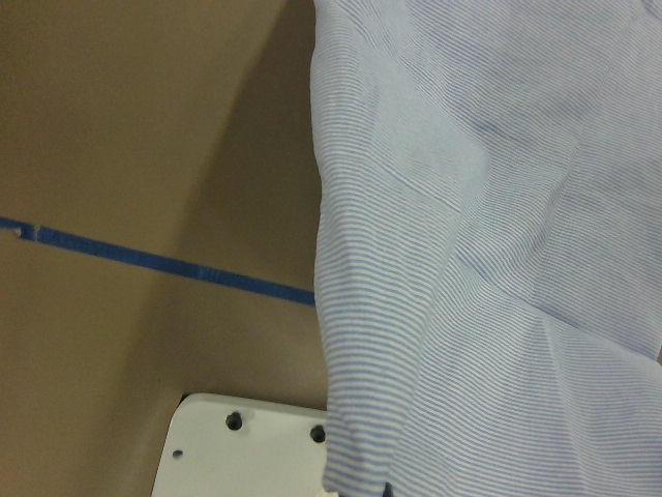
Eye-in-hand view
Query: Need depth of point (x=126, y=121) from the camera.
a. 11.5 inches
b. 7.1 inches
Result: a
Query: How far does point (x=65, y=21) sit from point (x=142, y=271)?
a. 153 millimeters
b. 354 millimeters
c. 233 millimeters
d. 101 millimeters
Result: a
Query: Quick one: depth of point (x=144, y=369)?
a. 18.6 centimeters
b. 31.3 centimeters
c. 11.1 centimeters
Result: b
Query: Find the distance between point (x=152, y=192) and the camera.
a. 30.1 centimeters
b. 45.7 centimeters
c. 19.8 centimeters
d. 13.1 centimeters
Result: a
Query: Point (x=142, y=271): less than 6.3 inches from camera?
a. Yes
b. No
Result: b
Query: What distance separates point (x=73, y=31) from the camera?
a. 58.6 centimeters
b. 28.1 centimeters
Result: b
